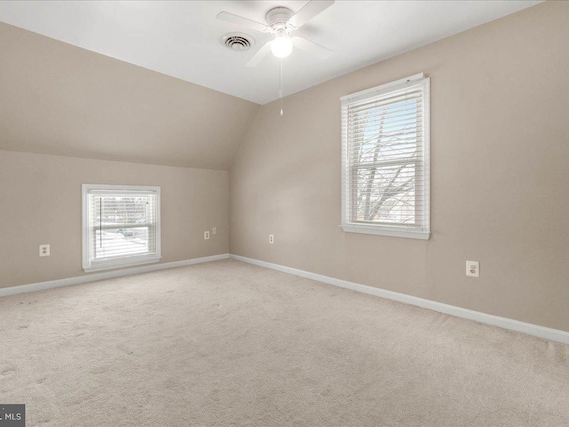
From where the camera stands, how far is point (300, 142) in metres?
3.88

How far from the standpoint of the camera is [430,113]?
8.98 ft

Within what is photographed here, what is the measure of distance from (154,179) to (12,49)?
6.78ft

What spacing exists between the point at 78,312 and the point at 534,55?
14.2ft

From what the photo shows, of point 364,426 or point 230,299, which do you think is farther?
point 230,299

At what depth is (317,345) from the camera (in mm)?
2106

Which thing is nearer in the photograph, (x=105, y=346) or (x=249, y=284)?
(x=105, y=346)

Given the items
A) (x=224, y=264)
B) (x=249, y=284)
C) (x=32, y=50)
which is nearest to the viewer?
(x=32, y=50)

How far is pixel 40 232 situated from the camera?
3.27 m

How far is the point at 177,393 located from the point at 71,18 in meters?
2.78

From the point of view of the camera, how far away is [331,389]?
1.62 meters

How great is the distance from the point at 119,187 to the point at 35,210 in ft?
3.05

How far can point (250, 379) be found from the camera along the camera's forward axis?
1.69m

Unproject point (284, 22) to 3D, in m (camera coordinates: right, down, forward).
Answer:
(0.00, -1.42, 2.16)

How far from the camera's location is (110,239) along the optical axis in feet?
12.5

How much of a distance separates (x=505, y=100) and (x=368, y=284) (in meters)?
2.06

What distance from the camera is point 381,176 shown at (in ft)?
10.1

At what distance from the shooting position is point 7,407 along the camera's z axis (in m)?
1.41

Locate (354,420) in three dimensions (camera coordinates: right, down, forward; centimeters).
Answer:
(33, 98, 140)

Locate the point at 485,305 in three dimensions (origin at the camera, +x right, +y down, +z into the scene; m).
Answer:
(1.68, 0.77, 2.49)

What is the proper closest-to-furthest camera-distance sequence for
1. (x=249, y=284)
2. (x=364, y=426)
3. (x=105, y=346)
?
(x=364, y=426)
(x=105, y=346)
(x=249, y=284)

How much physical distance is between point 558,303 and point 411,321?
1.01m

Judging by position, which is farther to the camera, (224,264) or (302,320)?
(224,264)
